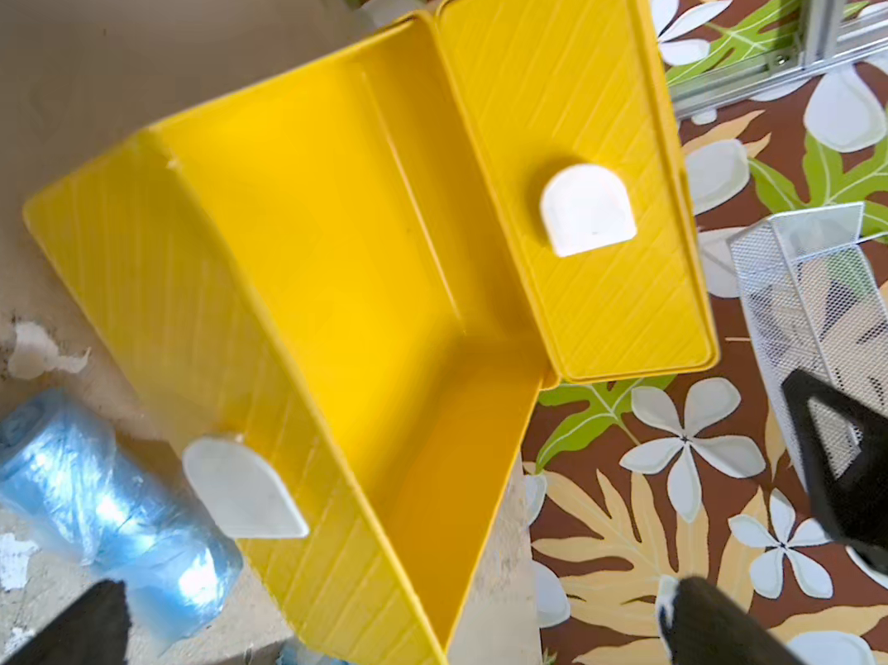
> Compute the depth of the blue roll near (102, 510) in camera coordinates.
Approximately 7.5 inches
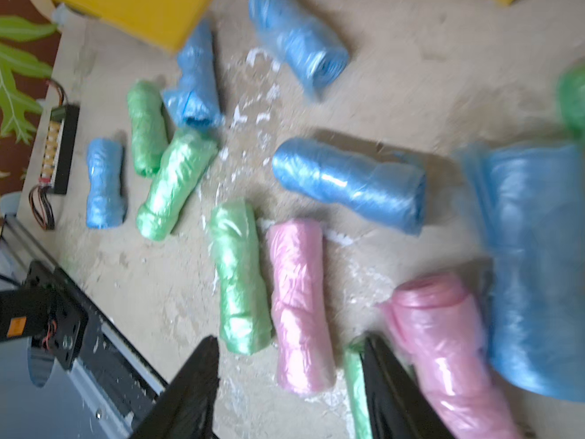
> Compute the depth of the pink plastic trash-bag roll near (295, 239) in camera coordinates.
Approximately 7.9 inches
